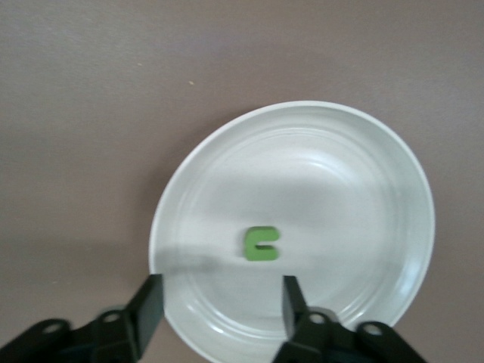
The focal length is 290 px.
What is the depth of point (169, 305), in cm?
19.2
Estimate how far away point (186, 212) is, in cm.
19.1
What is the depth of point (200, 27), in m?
0.184
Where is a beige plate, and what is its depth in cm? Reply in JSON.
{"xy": [355, 190], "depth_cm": 21.2}
